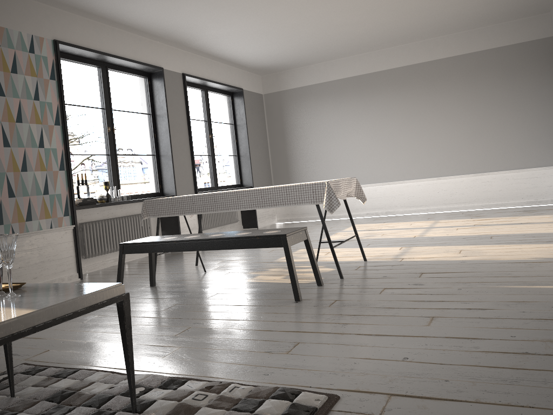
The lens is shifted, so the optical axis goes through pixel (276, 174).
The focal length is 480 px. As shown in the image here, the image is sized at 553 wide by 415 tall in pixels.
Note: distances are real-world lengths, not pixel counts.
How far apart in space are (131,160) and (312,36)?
45620mm

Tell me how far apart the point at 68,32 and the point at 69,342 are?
12.5 ft

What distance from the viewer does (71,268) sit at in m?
5.10

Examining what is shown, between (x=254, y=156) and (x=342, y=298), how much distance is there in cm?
606

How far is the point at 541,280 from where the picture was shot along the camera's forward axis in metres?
3.10

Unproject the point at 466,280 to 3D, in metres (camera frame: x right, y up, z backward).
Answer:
(1.32, -0.73, -3.30)

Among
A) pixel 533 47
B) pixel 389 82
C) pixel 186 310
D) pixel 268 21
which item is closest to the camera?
pixel 186 310

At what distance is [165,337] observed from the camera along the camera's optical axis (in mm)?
2754

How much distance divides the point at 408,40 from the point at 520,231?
14.0 feet

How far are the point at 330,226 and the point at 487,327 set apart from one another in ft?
18.2

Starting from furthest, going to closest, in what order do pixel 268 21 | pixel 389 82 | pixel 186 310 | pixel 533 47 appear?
1. pixel 389 82
2. pixel 533 47
3. pixel 268 21
4. pixel 186 310

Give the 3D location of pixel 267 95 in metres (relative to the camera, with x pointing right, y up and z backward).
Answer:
(-0.19, 1.61, -9.69)

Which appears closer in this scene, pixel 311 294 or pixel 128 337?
pixel 128 337

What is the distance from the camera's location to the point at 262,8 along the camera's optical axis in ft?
19.7

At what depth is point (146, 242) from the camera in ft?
12.6

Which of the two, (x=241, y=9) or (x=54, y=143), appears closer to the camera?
(x=54, y=143)

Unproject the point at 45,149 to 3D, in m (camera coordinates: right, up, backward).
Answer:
(-2.41, 0.26, -4.98)

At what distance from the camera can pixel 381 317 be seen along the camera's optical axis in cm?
268

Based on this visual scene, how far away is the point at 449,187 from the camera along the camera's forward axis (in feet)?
27.0

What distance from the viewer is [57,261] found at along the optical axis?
4961mm

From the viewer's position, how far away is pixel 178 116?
23.3ft

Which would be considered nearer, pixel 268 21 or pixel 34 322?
pixel 34 322

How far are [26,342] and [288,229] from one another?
186 cm
